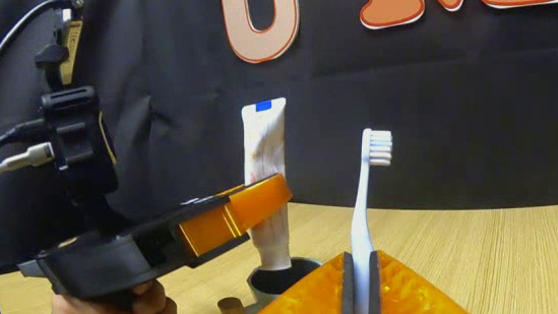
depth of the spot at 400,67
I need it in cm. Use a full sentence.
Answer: The spot at 400,67 has a depth from the camera of 46.1 cm.
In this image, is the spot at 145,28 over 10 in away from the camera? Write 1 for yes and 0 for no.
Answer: 1
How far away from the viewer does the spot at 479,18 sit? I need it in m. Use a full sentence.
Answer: The spot at 479,18 lies at roughly 0.344 m from the camera.
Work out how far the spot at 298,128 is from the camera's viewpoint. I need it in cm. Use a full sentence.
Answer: The spot at 298,128 has a depth from the camera of 66.0 cm.
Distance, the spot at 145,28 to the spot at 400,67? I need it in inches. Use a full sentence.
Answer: The spot at 400,67 lies at a distance from the spot at 145,28 of about 31.3 in.
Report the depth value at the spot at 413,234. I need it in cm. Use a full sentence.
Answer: The range from the camera to the spot at 413,234 is 45.4 cm.
